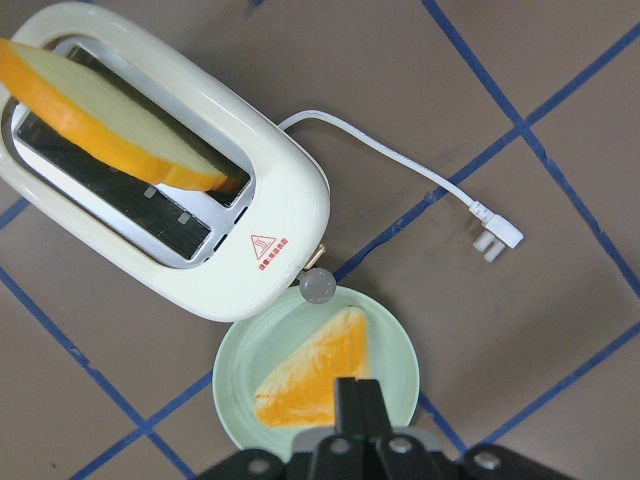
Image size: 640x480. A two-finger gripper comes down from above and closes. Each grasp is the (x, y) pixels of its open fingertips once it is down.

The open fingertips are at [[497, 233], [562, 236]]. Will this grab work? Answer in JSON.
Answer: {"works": false, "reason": "finger_hits_object"}

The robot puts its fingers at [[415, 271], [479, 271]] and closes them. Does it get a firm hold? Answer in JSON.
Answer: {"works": false, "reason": "misses"}

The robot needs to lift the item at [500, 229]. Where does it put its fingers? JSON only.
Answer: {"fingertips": [[459, 249], [499, 203]]}

